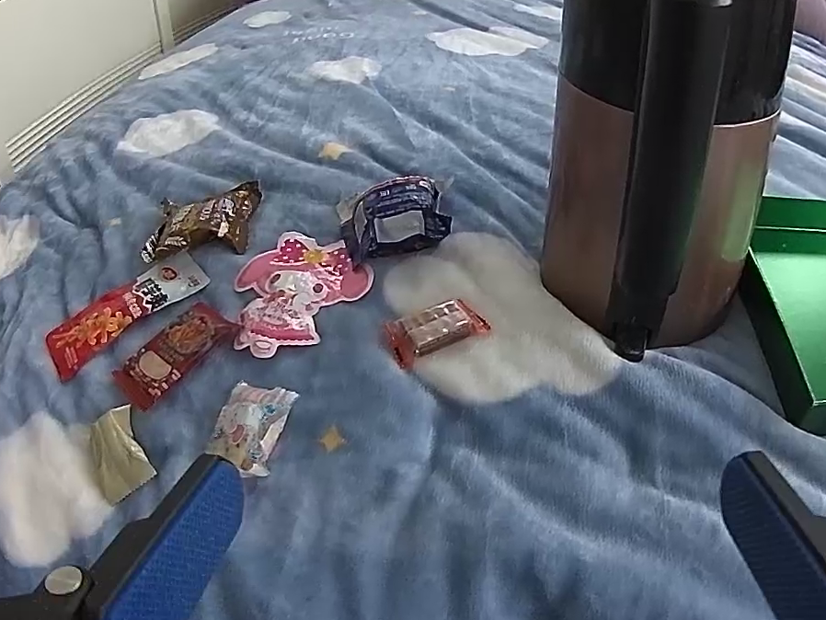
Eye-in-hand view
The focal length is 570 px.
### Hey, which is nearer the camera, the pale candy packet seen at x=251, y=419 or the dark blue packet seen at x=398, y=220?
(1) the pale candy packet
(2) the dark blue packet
1

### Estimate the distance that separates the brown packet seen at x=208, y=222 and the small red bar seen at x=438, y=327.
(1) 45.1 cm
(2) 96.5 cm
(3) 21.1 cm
3

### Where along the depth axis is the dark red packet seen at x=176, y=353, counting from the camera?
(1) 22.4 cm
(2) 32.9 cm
2

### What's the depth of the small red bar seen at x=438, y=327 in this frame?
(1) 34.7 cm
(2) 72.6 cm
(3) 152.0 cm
1

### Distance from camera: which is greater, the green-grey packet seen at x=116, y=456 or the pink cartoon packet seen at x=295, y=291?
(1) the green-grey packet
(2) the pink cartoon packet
2

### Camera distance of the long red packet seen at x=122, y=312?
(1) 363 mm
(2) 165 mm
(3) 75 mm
1

